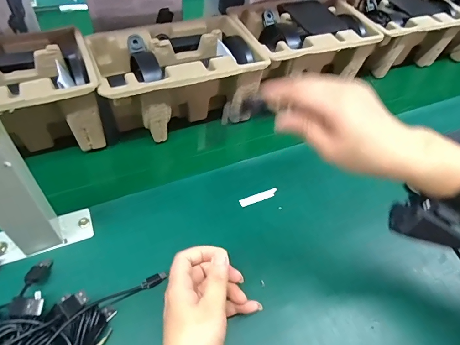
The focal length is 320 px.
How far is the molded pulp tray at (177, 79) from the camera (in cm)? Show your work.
Opposite edges: (97, 88), (269, 64)
Physical size ≈ 25.9 cm
Apparent size = √((269 − 97)² + (88 − 64)²) = 174 px
Depth = focal length × physical size / apparent size = 320 × 25.9 / 174 = 47.6 cm
